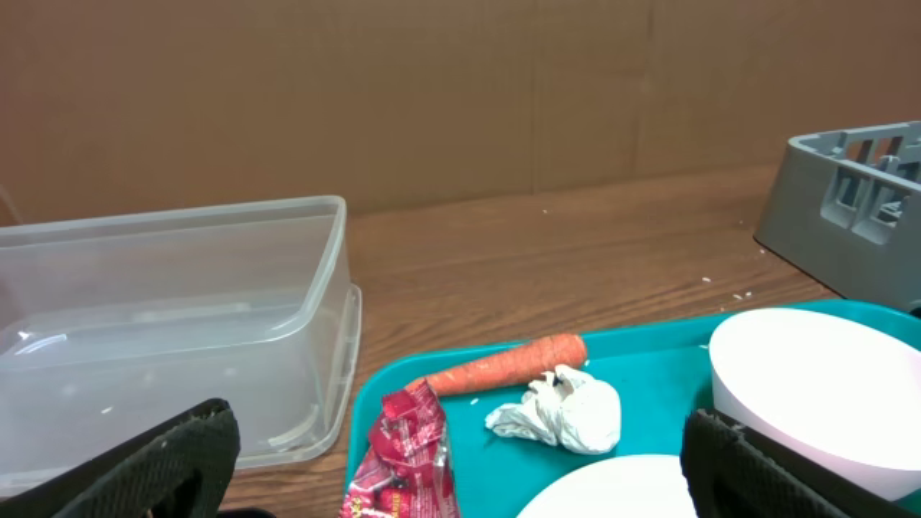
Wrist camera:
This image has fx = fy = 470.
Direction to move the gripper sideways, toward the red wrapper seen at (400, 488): left.
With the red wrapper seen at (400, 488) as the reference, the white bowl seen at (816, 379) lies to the right in the picture.
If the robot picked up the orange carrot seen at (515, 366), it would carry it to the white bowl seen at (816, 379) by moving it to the right in the frame.
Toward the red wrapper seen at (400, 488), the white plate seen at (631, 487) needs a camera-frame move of 12.1 cm to the left, 0.1 cm down and 0.2 cm forward.
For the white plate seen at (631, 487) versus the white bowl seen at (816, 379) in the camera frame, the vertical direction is down.
